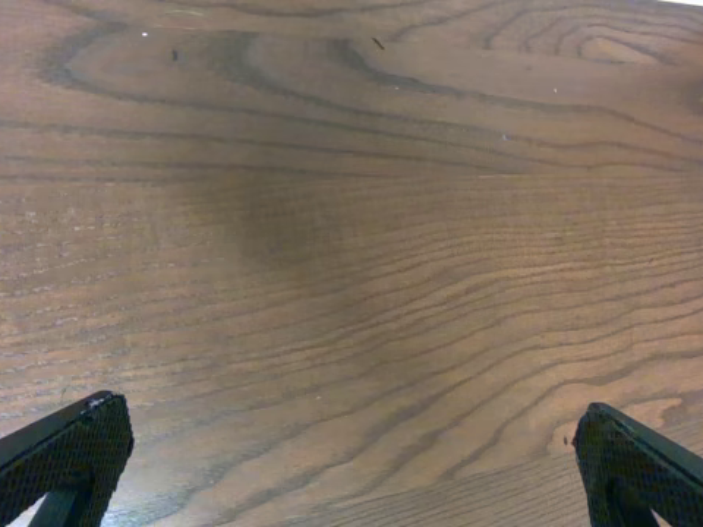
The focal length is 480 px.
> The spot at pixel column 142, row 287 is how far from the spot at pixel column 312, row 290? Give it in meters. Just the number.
0.093
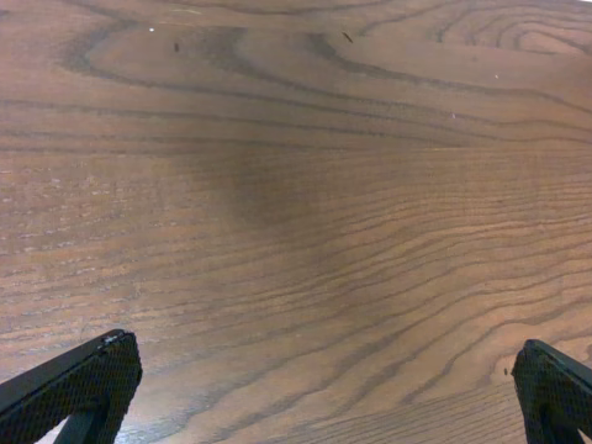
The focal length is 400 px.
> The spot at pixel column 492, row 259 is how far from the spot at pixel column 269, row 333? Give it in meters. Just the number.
0.191
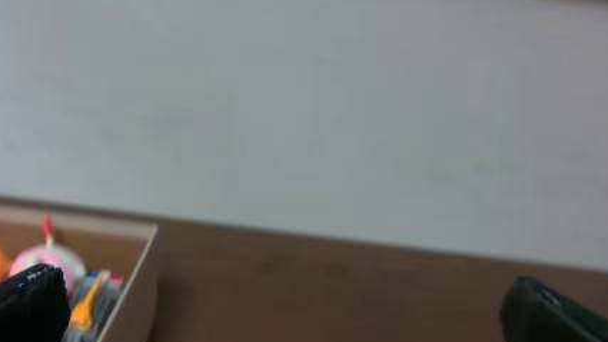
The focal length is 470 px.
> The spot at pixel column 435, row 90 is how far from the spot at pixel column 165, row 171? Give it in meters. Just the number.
0.373
